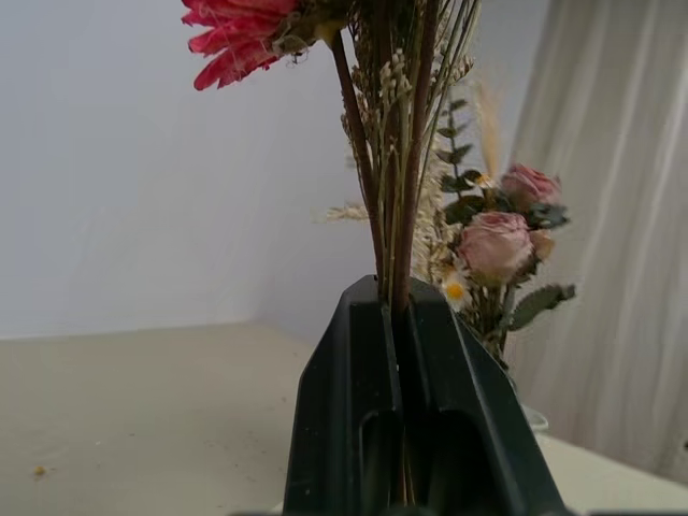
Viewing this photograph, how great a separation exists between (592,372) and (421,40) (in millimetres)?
1395

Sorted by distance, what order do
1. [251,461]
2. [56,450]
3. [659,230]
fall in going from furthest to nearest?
[659,230]
[251,461]
[56,450]

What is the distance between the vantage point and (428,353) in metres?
0.065

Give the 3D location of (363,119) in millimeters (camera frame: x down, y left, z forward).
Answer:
(-28, -4, 82)

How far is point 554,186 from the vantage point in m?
0.257

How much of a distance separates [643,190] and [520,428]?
1.434 meters

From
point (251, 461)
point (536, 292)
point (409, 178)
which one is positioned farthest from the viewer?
point (251, 461)

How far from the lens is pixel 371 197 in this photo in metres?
0.079

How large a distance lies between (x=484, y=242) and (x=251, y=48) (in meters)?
0.180

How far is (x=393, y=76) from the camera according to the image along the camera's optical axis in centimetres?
7.6

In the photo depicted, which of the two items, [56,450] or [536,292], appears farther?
[56,450]

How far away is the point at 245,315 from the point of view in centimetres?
87.6

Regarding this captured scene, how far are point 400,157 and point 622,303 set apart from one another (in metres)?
1.382

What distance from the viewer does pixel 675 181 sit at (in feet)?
3.833

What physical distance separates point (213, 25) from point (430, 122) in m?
0.062

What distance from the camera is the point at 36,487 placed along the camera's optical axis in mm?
285

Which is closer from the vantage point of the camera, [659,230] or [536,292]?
[536,292]

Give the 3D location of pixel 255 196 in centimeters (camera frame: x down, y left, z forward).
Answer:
(-12.3, 16.8, 80.5)

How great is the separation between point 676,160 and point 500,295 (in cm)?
128.9

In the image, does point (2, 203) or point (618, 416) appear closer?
point (2, 203)

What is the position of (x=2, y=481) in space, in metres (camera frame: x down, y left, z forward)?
(0.150, 0.232, 0.284)

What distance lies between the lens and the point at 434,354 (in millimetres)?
65

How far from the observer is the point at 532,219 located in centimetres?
25.3
